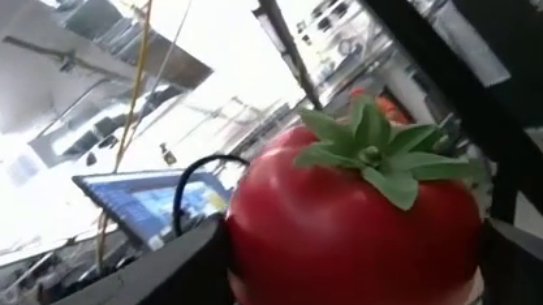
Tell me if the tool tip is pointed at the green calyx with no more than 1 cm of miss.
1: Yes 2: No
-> 2
